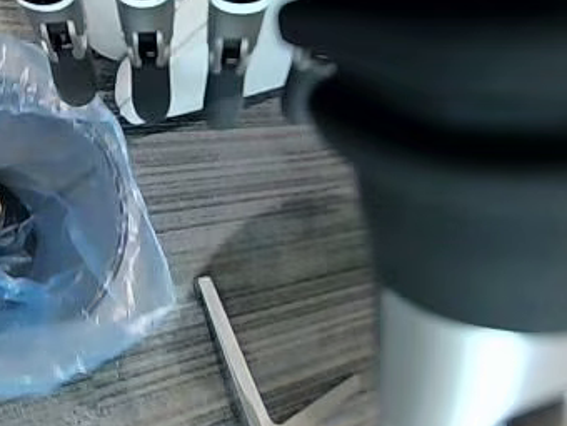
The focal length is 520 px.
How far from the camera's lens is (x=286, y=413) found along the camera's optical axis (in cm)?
77.2

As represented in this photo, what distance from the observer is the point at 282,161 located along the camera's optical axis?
836mm

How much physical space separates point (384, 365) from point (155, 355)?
628 millimetres

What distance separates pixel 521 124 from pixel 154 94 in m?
0.155

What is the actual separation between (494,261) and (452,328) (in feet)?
0.043

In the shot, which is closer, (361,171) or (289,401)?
(361,171)

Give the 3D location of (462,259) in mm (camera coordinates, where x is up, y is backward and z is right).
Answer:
(-6, -65, 21)

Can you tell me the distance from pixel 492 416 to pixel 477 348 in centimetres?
1.2

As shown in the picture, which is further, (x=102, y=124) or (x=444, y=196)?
(x=102, y=124)

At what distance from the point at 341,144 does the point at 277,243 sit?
2.424 ft

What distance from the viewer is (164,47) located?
16.4 centimetres

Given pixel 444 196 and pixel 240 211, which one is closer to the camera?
pixel 444 196

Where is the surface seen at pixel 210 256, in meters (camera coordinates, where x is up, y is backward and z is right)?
(-0.061, -0.733, -0.104)

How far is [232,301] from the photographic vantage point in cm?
74.4

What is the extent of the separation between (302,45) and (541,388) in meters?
0.056

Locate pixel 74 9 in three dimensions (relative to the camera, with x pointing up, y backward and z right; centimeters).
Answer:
(5.5, -13.5, -5.7)

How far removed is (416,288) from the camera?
0.073 metres

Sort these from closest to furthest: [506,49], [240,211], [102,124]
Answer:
[506,49], [102,124], [240,211]

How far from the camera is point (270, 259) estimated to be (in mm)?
795

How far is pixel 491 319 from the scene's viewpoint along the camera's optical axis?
0.069 metres

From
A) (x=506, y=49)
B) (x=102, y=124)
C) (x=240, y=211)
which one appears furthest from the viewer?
(x=240, y=211)

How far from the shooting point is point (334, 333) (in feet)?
2.790

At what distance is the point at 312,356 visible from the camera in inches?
32.20
